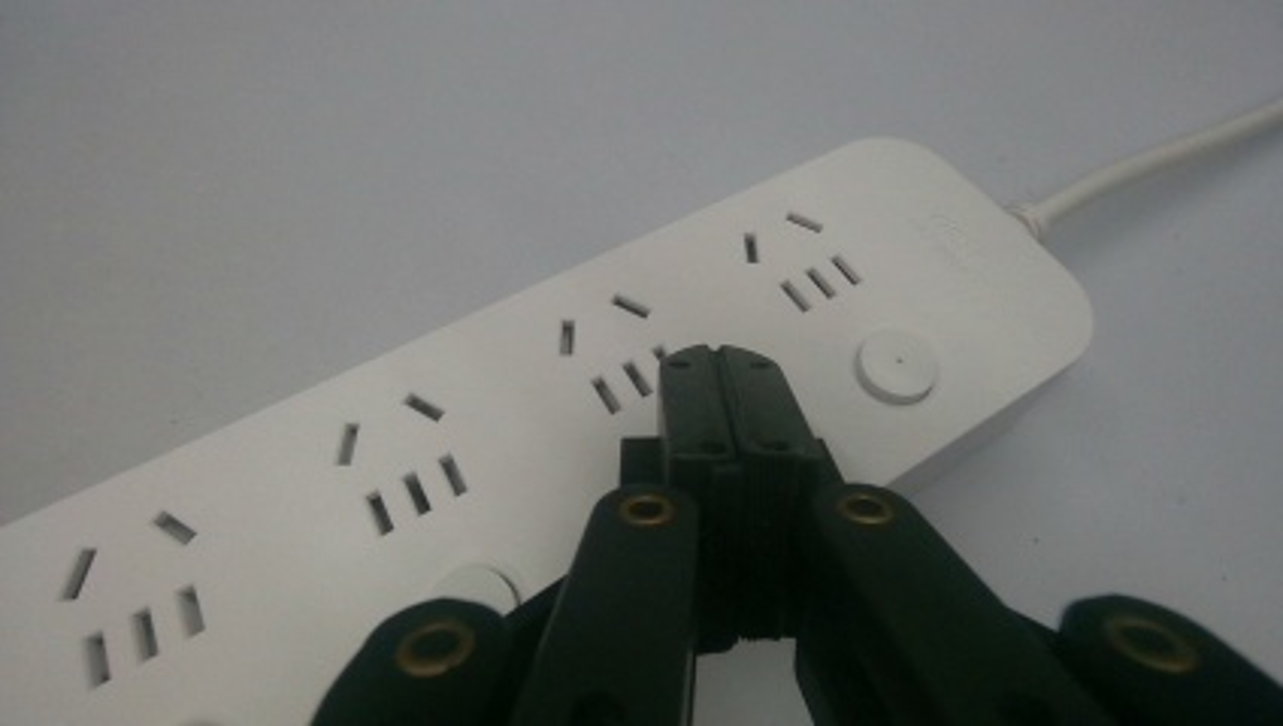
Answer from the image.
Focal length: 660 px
[request] Slicing the image top to bottom at a point between the round button at <897, 370> and the power strip, would the power strip be in the right or left half?
[reply] Left
[request] If someone looked at this image through the back of the sheet, on which side of the power strip would they see the round button at <897, 370>, right or left?
[reply] Left
